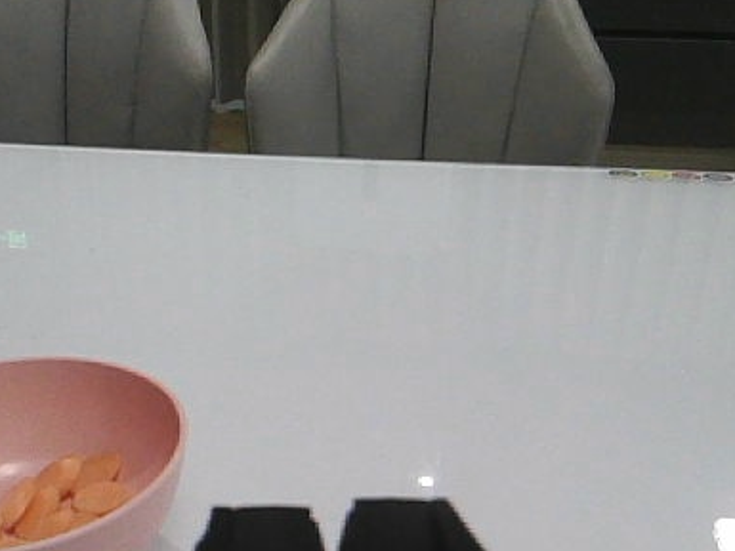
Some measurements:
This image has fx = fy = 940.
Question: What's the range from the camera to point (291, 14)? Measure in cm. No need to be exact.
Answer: approximately 128cm

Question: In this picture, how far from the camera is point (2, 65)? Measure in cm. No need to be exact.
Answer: approximately 137cm

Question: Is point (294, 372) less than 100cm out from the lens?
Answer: yes

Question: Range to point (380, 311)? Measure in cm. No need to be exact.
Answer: approximately 60cm

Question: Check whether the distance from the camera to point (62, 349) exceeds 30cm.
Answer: yes

